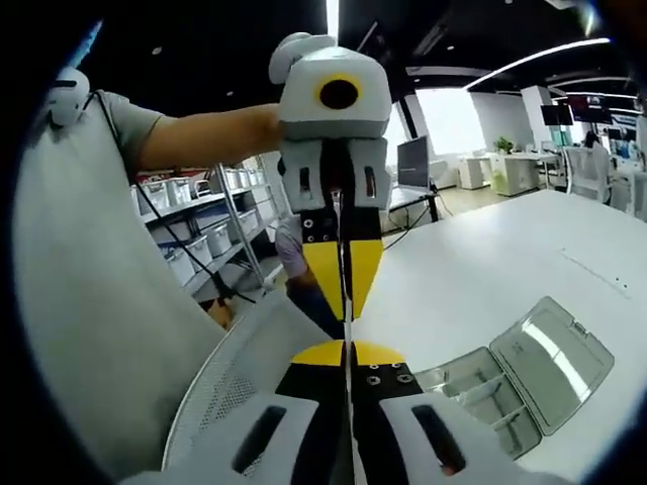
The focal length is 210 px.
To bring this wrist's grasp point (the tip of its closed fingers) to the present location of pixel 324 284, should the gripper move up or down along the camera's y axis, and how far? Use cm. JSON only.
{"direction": "up", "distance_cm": 3.4}

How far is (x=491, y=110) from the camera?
3.11 metres

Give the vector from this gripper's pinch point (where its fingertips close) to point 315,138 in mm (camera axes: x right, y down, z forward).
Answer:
(-29, -135, 15)

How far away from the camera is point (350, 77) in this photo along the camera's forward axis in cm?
9.5

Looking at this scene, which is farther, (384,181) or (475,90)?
(475,90)

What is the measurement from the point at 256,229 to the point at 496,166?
408.2 centimetres

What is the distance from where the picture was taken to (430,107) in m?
3.41

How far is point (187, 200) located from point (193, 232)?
0.54m

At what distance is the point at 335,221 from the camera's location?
5.11 inches

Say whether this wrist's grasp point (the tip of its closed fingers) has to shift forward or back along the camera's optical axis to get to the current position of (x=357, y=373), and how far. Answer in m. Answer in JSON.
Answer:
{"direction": "back", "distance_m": 0.051}

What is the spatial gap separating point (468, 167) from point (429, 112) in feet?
4.50

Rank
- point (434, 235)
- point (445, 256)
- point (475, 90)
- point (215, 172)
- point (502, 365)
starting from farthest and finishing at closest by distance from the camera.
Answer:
point (475, 90)
point (215, 172)
point (434, 235)
point (445, 256)
point (502, 365)

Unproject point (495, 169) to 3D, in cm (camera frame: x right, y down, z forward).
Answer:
(279.9, -139.1, 290.2)

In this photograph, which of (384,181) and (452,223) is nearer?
(384,181)

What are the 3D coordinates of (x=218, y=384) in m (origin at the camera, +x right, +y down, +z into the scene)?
(-0.131, 0.150, 0.168)

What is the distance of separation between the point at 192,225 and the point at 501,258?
7.445 feet

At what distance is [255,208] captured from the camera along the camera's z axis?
295.0 cm

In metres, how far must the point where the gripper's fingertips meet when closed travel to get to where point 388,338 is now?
0.25

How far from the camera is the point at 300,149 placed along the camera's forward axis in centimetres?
14.1

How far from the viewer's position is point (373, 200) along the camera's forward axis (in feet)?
0.45

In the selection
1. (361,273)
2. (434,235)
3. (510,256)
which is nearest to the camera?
(361,273)

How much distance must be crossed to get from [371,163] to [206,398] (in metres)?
0.27

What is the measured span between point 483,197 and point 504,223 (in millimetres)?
3196

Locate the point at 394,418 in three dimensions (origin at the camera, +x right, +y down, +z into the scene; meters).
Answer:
(0.016, 0.051, 0.046)

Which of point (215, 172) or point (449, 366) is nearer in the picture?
point (449, 366)

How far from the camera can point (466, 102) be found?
320.5 cm

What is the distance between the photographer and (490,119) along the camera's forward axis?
3.19m
